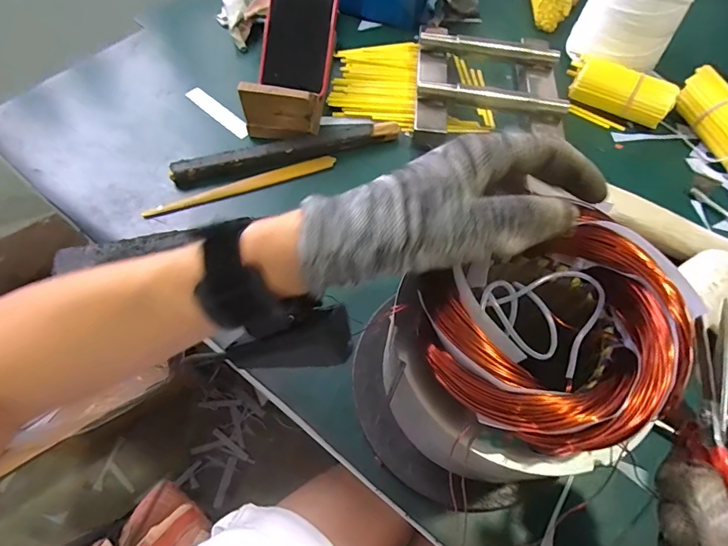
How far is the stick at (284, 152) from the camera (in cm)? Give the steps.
Edge pixels: (170, 178), (396, 124)
Physical size: about 26.8 cm
Size in pixels = sqrt((396 - 170)^2 + (178 - 124)^2) = 232 px
Focal length: about 440 px
Distance from the camera = focal length * physical size / size in pixels = 440 * 26.8 / 232 = 50.8 cm
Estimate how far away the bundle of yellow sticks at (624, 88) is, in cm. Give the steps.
Edge pixels: (572, 63), (676, 99)
Physical size: about 13.8 cm
Size in pixels = sqrt((676 - 572)^2 + (99 - 63)^2) = 110 px
Distance from the camera = focal length * physical size / size in pixels = 440 * 13.8 / 110 = 55.2 cm
